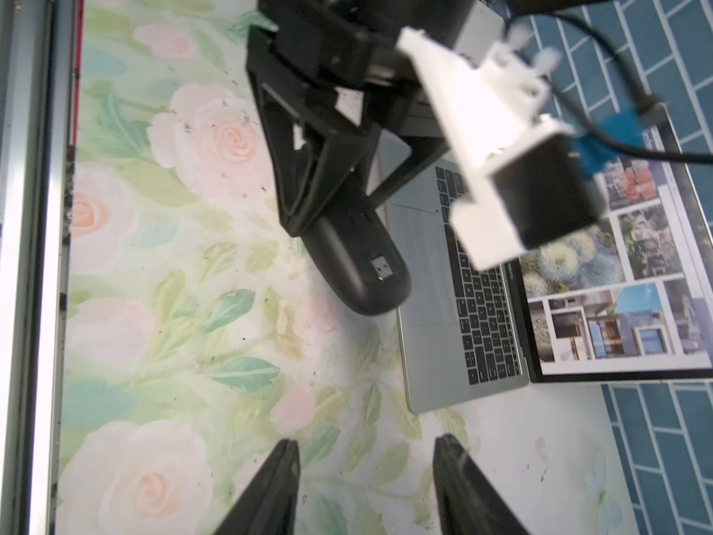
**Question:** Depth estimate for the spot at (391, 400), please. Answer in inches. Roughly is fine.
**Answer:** 12 in.

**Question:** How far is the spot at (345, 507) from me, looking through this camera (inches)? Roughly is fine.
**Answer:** Roughly 10 in.

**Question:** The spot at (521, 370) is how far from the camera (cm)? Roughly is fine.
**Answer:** The spot at (521, 370) sits about 42 cm away.

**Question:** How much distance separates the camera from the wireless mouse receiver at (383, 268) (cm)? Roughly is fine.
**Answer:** The wireless mouse receiver at (383, 268) sits about 19 cm away.

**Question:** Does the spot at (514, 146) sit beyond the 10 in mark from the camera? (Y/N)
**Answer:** N

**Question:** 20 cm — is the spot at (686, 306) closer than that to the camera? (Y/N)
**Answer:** N

